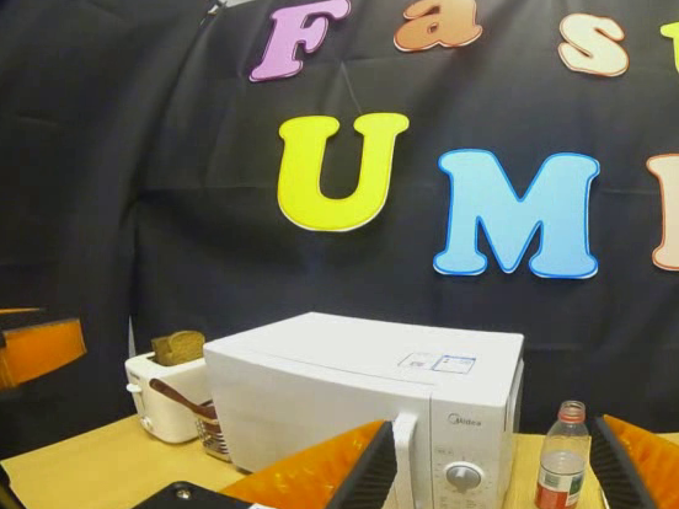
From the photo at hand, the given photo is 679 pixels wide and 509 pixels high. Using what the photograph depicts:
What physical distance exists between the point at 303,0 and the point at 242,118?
0.48 metres

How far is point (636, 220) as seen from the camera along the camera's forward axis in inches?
24.20

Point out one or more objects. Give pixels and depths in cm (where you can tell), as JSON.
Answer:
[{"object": "small clear bottle", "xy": [559, 482]}, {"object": "white microwave oven", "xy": [357, 402], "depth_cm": 39.8}, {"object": "white toaster", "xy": [162, 401]}, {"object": "round dial", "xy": [464, 476], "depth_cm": 34.5}]

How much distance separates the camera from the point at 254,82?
103.7 centimetres

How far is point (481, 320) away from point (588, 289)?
0.23 metres

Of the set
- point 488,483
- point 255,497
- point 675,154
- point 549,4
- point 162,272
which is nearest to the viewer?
point 255,497

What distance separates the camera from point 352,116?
90.7cm

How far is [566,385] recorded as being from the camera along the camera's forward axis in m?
0.66

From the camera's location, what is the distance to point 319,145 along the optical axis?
931mm

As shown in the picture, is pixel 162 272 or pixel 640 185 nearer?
pixel 640 185

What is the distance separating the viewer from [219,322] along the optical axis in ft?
3.41

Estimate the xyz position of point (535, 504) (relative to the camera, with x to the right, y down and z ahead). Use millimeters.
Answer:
(220, 385, 377)

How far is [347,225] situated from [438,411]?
590mm

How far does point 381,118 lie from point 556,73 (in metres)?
0.42

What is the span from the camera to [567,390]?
2.164 feet

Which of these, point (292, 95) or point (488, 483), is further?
point (292, 95)

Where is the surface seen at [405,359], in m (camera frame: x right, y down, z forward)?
(0.077, 0.149, 0.474)

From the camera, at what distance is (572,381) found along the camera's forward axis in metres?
0.66
